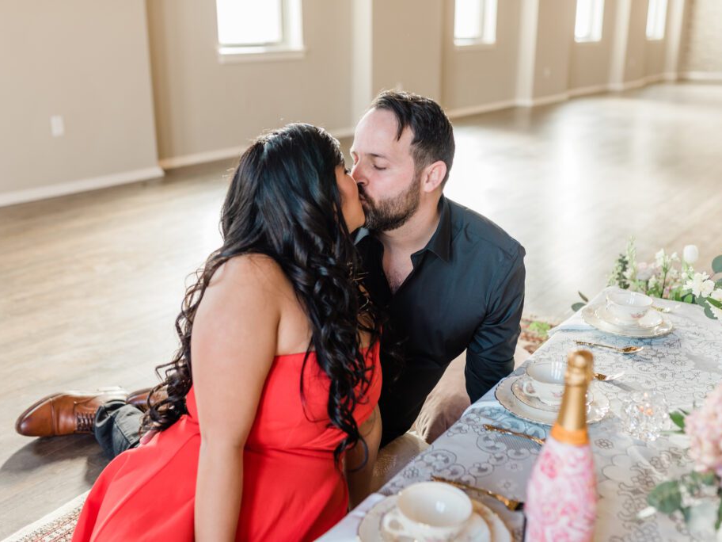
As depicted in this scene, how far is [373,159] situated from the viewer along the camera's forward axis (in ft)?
5.97

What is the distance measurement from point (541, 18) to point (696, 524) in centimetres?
1227

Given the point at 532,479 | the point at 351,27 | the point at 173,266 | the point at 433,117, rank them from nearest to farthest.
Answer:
1. the point at 532,479
2. the point at 433,117
3. the point at 173,266
4. the point at 351,27

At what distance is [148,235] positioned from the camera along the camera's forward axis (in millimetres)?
4872

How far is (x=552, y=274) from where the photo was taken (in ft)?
13.8

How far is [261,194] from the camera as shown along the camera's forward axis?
4.14 ft

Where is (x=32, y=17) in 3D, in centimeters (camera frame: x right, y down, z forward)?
(-233, -180, 543)

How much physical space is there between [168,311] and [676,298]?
243 centimetres

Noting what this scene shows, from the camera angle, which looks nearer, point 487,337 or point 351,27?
point 487,337

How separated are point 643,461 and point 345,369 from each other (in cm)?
49

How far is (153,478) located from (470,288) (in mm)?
878

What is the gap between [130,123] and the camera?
6.28 m

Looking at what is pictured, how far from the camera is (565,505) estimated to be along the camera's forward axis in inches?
32.1

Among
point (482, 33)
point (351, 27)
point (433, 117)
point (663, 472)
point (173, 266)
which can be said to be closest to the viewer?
point (663, 472)

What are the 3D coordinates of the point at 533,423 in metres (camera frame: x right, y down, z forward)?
(0.29, 0.26, 1.29)

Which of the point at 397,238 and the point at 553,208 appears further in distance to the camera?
the point at 553,208

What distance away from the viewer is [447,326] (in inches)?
74.1

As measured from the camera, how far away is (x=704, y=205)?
5.82 m

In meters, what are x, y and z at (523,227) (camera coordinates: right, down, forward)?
(1.09, -0.30, 5.18)

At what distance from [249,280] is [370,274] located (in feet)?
2.59

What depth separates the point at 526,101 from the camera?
1234cm

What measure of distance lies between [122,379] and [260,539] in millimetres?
1794

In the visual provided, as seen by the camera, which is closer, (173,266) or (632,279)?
(632,279)
